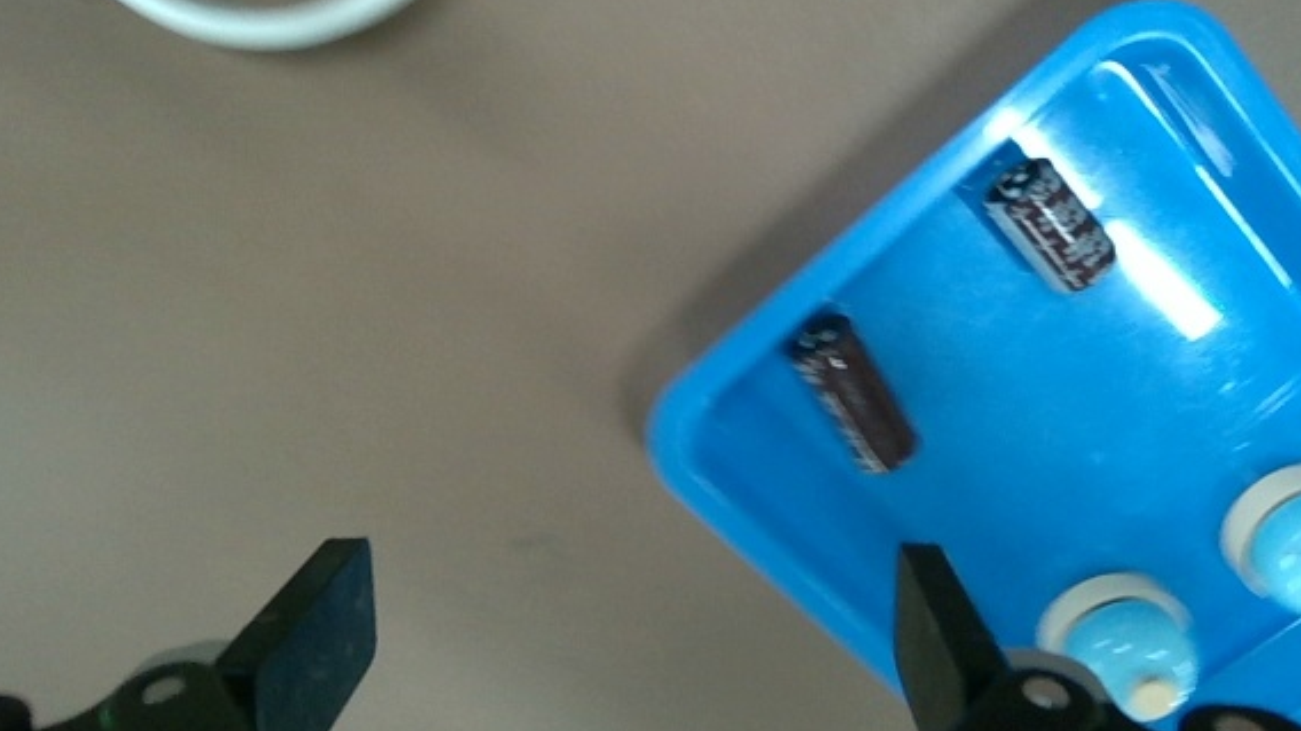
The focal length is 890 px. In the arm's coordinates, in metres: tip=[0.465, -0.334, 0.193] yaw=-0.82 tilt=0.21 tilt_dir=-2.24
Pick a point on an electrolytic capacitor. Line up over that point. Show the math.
Electrolytic capacitor: at (828, 349)
Spot straight below the gripper: (647, 263)
Error right in the image ≈ 0.068 m
Error up in the image ≈ -0.025 m
Image right, in the arm's axes = (cos(yaw), sin(yaw)) = (cos(-0.82), sin(-0.82)) = (0.682, -0.731)
Image up, in the arm's axes = (-sin(yaw), cos(yaw)) = (0.731, 0.682)
Move = error right × image right + error up × image up = 0.068 × (0.682, -0.731) + (-0.025) × (0.731, 0.682) = (0.028, -0.067) m
New position = tip + move = (0.465, -0.334) + (0.028, -0.067) = (0.493, -0.401) m
Length of the move = √(0.028² + (-0.067)²) = 0.073 m
Lined up already (within 0.02 m)? 0.073 ≥ 0.02, so no
